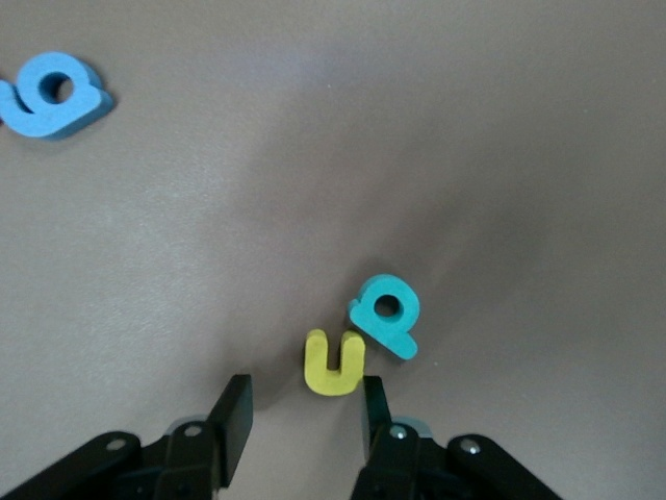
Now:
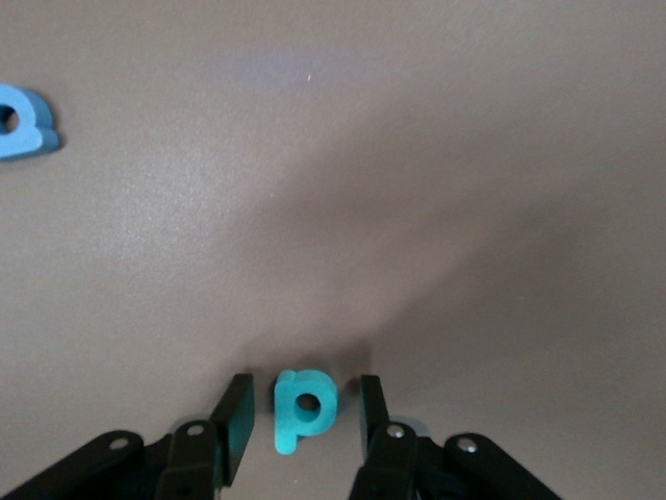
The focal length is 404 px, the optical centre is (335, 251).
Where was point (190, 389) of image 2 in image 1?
[308, 303]
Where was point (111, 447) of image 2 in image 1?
on the gripper
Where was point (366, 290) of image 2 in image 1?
[443, 149]
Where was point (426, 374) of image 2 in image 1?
[523, 213]
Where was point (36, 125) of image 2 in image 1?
[91, 83]
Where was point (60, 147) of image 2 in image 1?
[115, 105]
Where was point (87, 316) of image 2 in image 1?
[188, 263]
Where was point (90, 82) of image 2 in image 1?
[125, 33]
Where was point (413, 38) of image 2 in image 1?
out of view
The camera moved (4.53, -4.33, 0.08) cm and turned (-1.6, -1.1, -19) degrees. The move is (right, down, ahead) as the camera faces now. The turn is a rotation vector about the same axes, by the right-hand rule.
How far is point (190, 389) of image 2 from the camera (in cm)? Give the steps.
In image 1: (308, 303)
Lens distortion: small
Without the rotation = (308, 303) rotated by (1.6, 1.1, 19) degrees = (302, 281)
Disparity in x = 302 - 190 = 112 px
Pixels from centre = 302 - 335 = -33 px
Depth = (focal length · move right - pixels from centre · move ahead) / disparity = (404 · 4.53 - (-33) · 0.08) / 112 = (1830.12 - (-2.64)) / 112 = 1832.76 / 112 = 16.4 cm
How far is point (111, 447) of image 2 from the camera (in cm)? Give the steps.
In image 1: it moves with the camera, so can't triangulate
Depth ≈ 10.5 cm
